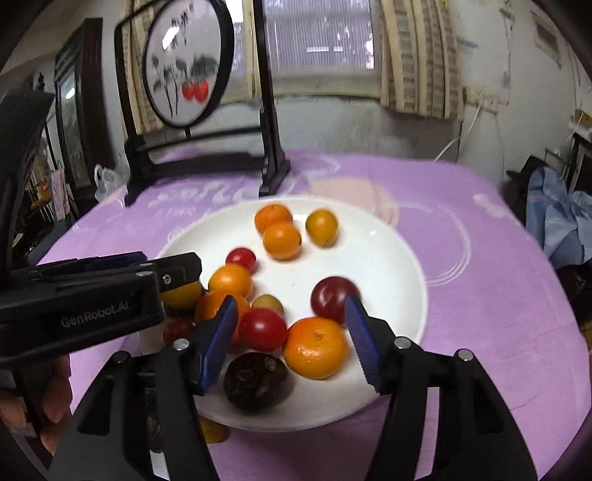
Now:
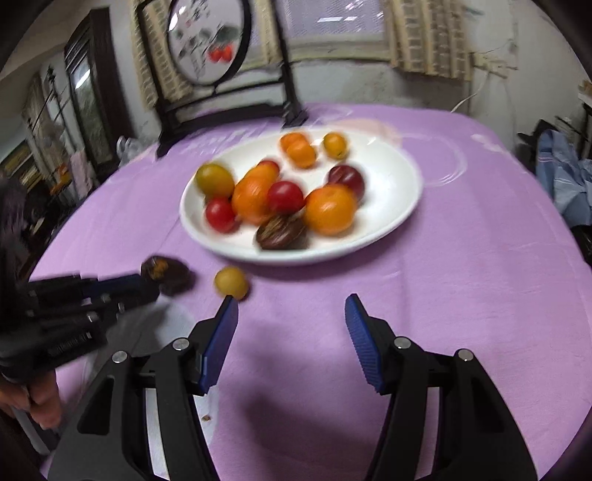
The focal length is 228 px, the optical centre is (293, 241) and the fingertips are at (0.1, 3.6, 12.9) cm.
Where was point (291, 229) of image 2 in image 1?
[268, 385]
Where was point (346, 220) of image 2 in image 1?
[337, 366]
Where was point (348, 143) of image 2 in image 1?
[338, 223]
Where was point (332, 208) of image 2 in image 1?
[320, 356]
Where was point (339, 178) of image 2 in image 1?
[329, 300]
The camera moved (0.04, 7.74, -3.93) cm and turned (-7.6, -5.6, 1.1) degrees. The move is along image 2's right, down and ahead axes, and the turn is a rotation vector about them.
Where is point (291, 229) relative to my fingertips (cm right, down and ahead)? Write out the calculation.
Match in image 1: (268, 385)
Lens distortion: too large to triangulate
Depth ≈ 16.5 cm
Right of the camera = (x - centre x) × depth / focal length = (291 - 293) × 16.5 / 228 = -0.1 cm
Down from the camera = (y - centre y) × depth / focal length = (229 - 241) × 16.5 / 228 = -0.9 cm
From the fingertips = (right, down, depth) - fingertips = (-0.1, -0.9, 16.5) - (0.1, 3.6, 12.9) = (-0.2, -4.5, 3.6) cm
If I closed now, would that point be between the fingertips? no
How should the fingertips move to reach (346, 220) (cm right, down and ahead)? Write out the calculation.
Match in image 1: (337, 366)
Lens distortion: too large to triangulate
Depth ≈ 17.2 cm
Right of the camera = (x - centre x) × depth / focal length = (346 - 293) × 17.2 / 228 = 4.0 cm
Down from the camera = (y - centre y) × depth / focal length = (220 - 241) × 17.2 / 228 = -1.6 cm
From the fingertips = (right, down, depth) - fingertips = (4.0, -1.6, 17.2) - (0.1, 3.6, 12.9) = (3.9, -5.2, 4.3) cm
If I closed now, would that point be between the fingertips? no
